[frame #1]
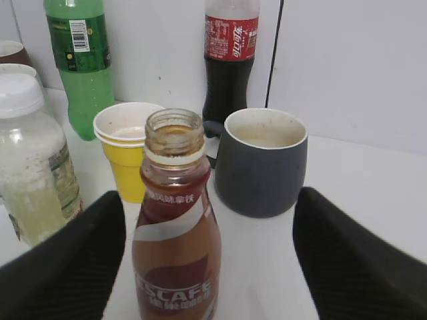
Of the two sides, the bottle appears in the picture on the left.
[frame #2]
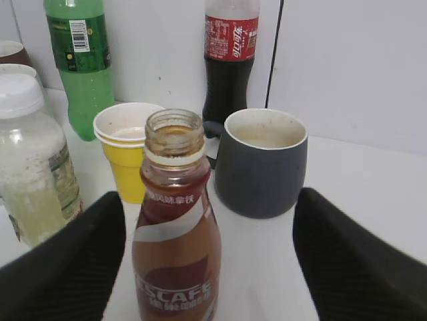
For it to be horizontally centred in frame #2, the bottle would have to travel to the right.
